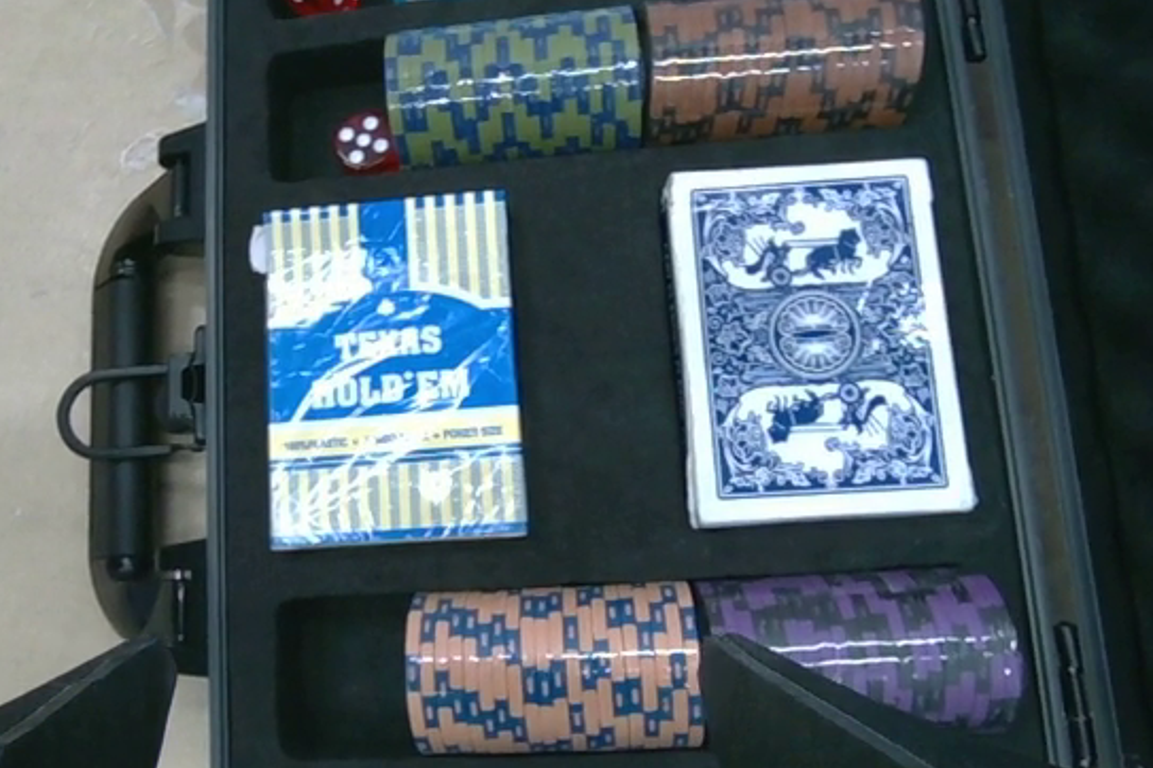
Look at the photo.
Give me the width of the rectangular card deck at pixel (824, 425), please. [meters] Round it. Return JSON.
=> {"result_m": 0.07}
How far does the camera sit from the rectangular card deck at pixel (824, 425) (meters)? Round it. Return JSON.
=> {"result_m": 0.22}
